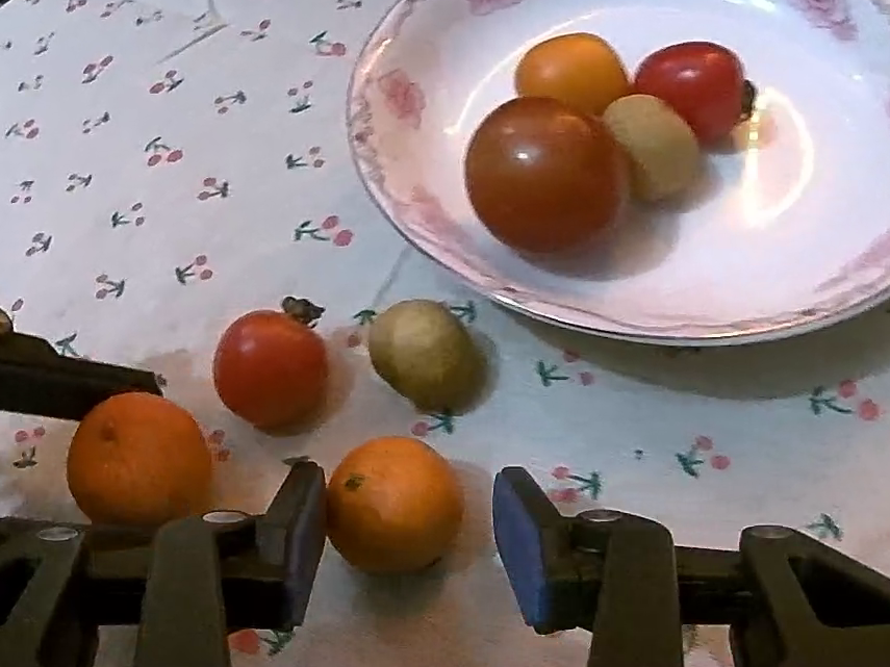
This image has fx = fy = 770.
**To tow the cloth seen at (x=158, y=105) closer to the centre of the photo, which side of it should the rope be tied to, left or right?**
right

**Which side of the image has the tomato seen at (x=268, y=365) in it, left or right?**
left

